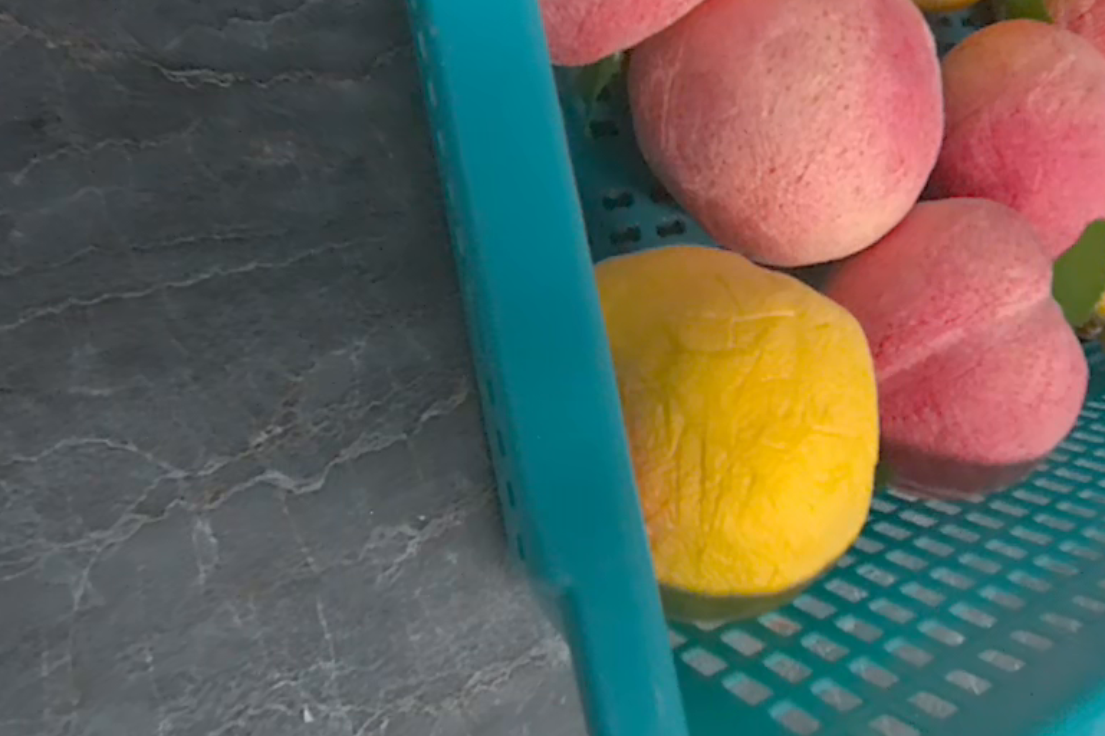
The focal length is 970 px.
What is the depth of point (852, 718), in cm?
17.1
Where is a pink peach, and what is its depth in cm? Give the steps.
Location: (788, 104)
Edge pixels: (678, 199), (925, 23)
Span in the image = √((925 - 678)² + (199 - 23)²) = 303 px
Real span ≈ 7.1 cm
Depth = focal length · real span / span in the image = 970 · 7.1 / 303 = 22.7 cm
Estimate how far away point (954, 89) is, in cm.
28.1
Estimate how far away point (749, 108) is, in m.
0.214
